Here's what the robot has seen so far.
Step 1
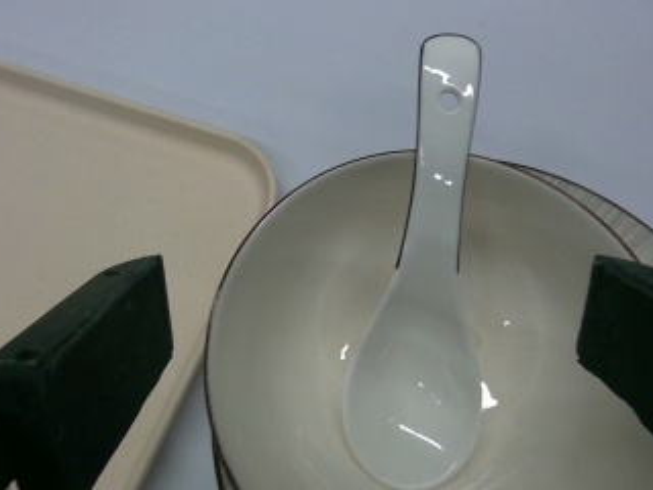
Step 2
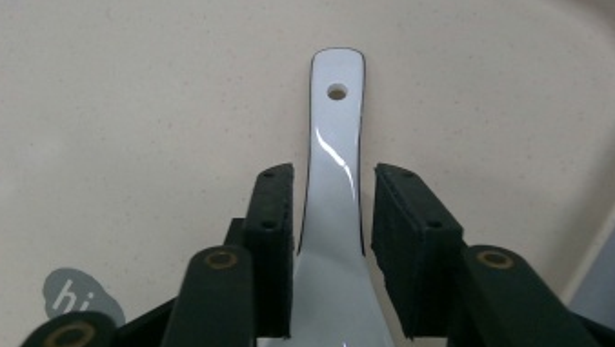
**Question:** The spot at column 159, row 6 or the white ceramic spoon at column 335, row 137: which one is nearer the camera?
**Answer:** The white ceramic spoon at column 335, row 137.

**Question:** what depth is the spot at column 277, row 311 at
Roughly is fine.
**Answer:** About 8 cm.

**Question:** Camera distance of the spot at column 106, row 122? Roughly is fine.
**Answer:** About 14 cm.

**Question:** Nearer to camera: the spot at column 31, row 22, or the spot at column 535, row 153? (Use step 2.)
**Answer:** The spot at column 535, row 153.

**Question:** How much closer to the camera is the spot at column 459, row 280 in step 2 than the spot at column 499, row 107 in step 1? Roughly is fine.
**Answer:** 16 cm.

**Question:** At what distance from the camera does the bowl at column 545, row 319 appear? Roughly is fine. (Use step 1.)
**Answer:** About 14 cm.

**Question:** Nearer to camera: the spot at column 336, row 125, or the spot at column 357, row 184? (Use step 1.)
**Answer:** The spot at column 357, row 184.

